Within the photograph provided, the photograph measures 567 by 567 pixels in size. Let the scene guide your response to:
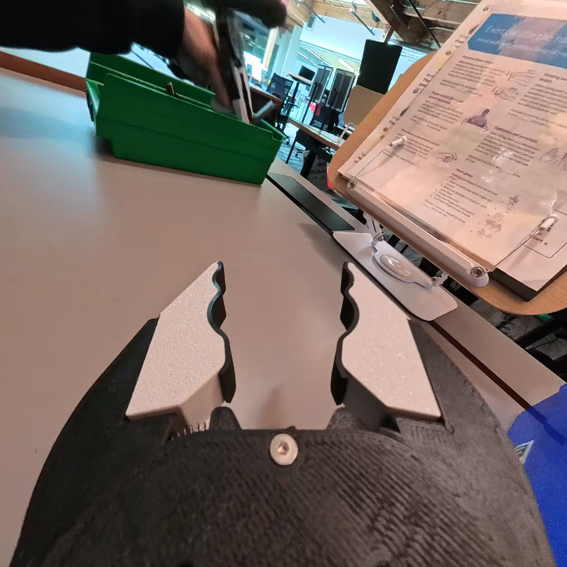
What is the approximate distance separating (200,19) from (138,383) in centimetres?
49.9

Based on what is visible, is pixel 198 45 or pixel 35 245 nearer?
pixel 35 245

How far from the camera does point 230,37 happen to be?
13.78 inches

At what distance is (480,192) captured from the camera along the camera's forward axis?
28.3 centimetres

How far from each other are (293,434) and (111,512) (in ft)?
0.11

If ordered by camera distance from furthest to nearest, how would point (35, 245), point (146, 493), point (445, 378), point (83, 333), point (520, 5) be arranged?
1. point (520, 5)
2. point (35, 245)
3. point (83, 333)
4. point (445, 378)
5. point (146, 493)

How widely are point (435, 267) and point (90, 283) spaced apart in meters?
1.93

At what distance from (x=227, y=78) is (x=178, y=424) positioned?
1.579ft

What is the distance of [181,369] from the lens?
7.0cm

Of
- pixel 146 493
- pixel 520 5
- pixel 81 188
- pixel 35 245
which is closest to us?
pixel 146 493

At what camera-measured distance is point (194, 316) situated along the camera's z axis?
0.294 feet

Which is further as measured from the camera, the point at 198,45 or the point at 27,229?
the point at 198,45

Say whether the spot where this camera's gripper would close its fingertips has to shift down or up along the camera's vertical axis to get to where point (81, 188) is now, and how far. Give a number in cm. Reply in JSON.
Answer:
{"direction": "up", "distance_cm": 9.4}

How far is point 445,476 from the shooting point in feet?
0.15

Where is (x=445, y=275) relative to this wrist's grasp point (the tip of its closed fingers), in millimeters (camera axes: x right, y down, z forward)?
(253, 3, 218)

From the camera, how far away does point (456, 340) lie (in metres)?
0.34

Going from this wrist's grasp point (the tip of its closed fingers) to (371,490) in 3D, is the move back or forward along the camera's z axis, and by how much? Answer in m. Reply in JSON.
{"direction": "back", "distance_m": 0.109}

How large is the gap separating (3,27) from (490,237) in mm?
559

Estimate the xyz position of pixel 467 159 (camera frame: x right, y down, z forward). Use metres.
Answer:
(0.228, -0.153, 0.295)

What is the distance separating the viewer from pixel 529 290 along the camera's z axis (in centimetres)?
24.6

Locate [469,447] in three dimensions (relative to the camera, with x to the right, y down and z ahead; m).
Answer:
(0.042, 0.037, 0.054)

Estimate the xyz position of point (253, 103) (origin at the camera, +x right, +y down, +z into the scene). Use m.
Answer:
(-0.397, -2.358, 3.122)

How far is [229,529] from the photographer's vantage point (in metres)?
0.04

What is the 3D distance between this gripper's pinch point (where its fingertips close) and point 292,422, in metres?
0.12

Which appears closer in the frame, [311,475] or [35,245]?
[311,475]

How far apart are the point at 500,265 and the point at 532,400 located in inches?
7.56

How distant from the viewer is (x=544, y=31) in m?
0.28
